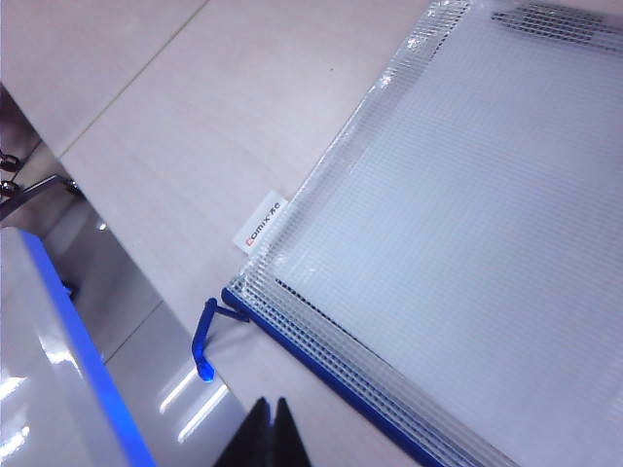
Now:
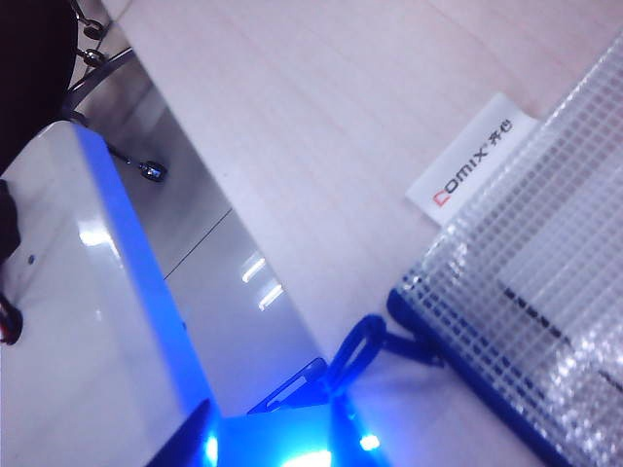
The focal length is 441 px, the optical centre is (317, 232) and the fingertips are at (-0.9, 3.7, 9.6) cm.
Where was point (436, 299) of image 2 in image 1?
[247, 290]
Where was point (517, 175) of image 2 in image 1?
[280, 227]
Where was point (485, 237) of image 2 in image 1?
[269, 258]
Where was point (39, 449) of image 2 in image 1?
out of view
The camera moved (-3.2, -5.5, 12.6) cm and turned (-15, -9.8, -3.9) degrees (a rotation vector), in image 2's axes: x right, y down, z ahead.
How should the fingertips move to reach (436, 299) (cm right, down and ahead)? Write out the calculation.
Match in image 1: (247, 290)
Lens distortion: small
With the camera's turn undone = (247, 290) rotated by (15, 9.8, 3.9) degrees = (324, 171)
Disparity in y = 171 − 299 = -128 px
Pixels from centre = 171 − 232 = -61 px
Depth = (focal length × move down − pixels from centre × move ahead) ÷ disparity = (441 × (-5.5) − (-61) × 12.6) ÷ (-128) = (-2425.5 − (-768.6)) ÷ (-128) = -1656.9 ÷ (-128) = 12.9 cm
Right of the camera = (x − centre x) × depth ÷ focal length = (436 − 317) × 12.9 ÷ 441 = 3.5 cm
Down from the camera = (y − centre y) × depth ÷ focal length = (299 − 232) × 12.9 ÷ 441 = 2.0 cm
From the fingertips = (right, down, depth) − fingertips = (3.5, 2.0, 12.9) − (-0.9, 3.7, 9.6) = (4.4, -1.7, 3.3) cm
Between the fingers? no
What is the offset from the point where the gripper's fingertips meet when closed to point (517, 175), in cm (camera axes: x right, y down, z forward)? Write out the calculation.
Match in image 1: (280, 227)
Lens distortion: small
With the camera's turn undone = (280, 227) rotated by (15, 9.8, 3.9) degrees = (361, 108)
Disparity in x = 361 − 517 = -156 px
Pixels from centre = 361 − 317 = 44 px
Depth = (focal length × move right − pixels from centre × move ahead) ÷ disparity = (441 × (-3.2) − 44 × 12.6) ÷ (-156) = (-1411.2 − 554.4) ÷ (-156) = -1965.6 ÷ (-156) = 12.6 cm
Right of the camera = (x − centre x) × depth ÷ focal length = (517 − 317) × 12.6 ÷ 441 = 5.7 cm
Down from the camera = (y − centre y) × depth ÷ focal length = (175 − 232) × 12.6 ÷ 441 = -1.6 cm
From the fingertips = (right, down, depth) − fingertips = (5.7, -1.6, 12.6) − (-0.9, 3.7, 9.6) = (6.6, -5.3, 3.0) cm
Between the fingers? no
